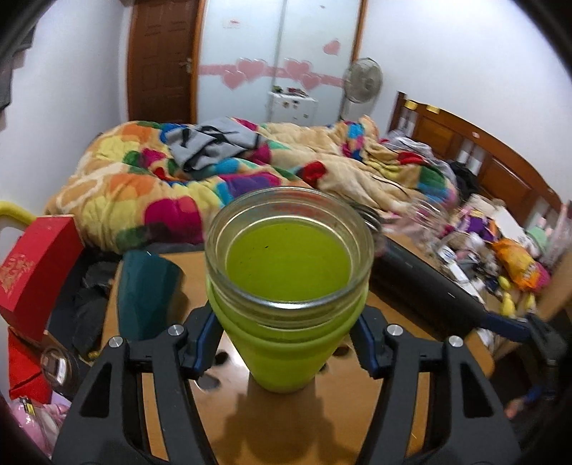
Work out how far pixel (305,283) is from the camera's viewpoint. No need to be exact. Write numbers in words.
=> twelve centimetres
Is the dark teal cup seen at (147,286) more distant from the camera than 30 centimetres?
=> no
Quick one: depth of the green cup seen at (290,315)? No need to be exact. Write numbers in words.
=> six centimetres
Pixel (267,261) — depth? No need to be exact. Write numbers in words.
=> eleven centimetres
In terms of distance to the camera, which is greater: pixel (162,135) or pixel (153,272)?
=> pixel (162,135)
